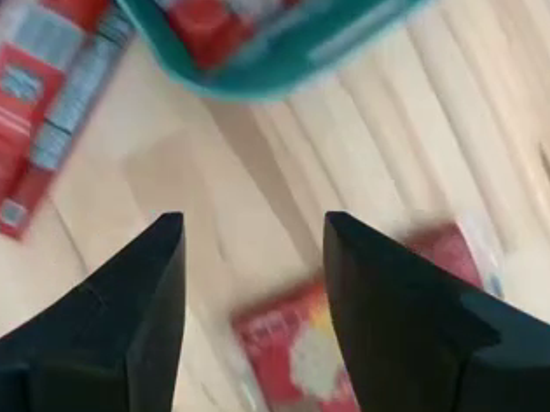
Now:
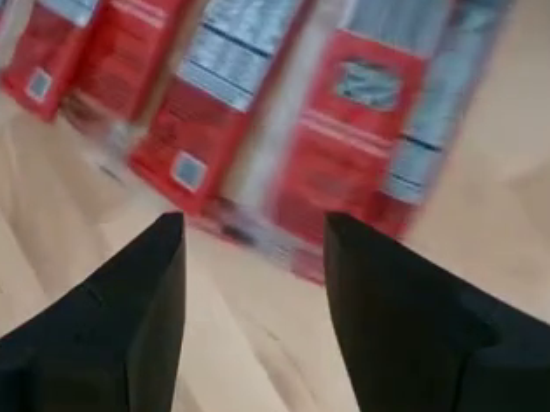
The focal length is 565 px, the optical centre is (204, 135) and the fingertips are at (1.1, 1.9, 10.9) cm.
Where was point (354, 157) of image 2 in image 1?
[9, 134]
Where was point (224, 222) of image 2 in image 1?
out of view
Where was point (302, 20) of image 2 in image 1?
out of view
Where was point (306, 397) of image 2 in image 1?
out of view
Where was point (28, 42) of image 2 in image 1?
out of view
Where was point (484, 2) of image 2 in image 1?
[108, 38]
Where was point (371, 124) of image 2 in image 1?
[21, 112]
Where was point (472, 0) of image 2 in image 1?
[101, 35]
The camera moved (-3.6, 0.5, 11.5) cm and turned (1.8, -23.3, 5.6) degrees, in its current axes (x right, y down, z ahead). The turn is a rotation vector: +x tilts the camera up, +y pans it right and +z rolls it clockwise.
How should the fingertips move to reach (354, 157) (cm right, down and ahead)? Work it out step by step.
Match in image 1: (9, 134)
Lens distortion: small
Without the rotation = (9, 134) rotated by (-1.8, 23.3, -5.6) degrees = (247, 159)
Parallax in x = 247 - 354 = -107 px
Pixels from centre = 247 - 204 = 43 px
Depth = (focal length * move right - pixels from centre * move ahead) / parallax = (565 * (-3.6) - 43 * 11.5) / (-107) = (-2034 - 494.5) / (-107) = -2528.5 / (-107) = 23.6 cm
Right of the camera = (x - centre x) * depth / focal length = (354 - 204) * 23.6 / 565 = 6.3 cm
Down from the camera = (y - centre y) * depth / focal length = (157 - 135) * 23.6 / 565 = 0.9 cm
From the fingertips = (right, down, depth) - fingertips = (6.3, 0.9, 23.6) - (1.1, 1.9, 10.9) = (5.2, -1.0, 12.7) cm
Would the fingertips close on that exact spot? no
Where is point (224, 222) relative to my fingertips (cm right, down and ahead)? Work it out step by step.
Match in image 1: out of view, so can't triangulate
Depth: about 26.0 cm
Right of the camera = (x - centre x) * depth / focal length = (224 - 204) * 26.0 / 565 = 0.9 cm
Down from the camera = (y - centre y) * depth / focal length = (222 - 135) * 26.0 / 565 = 4.0 cm
From the fingertips = (right, down, depth) - fingertips = (0.9, 4.0, 26.0) - (1.1, 1.9, 10.9) = (-0.2, 2.1, 15.1) cm
Would the fingertips close on that exact spot? no
